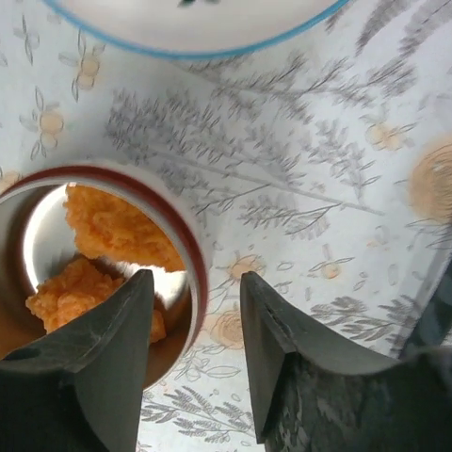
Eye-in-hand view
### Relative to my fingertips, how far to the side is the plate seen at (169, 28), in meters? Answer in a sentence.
The side-to-side move that centers the gripper on the plate seen at (169, 28) is 0.013 meters to the left.

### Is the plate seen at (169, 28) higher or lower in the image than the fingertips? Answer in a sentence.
In the image, the plate seen at (169, 28) appears higher than the fingertips.

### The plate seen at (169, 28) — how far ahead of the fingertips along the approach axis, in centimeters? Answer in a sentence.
The remaining forward travel before the fingers are even with the plate seen at (169, 28) is 11.3 centimeters.

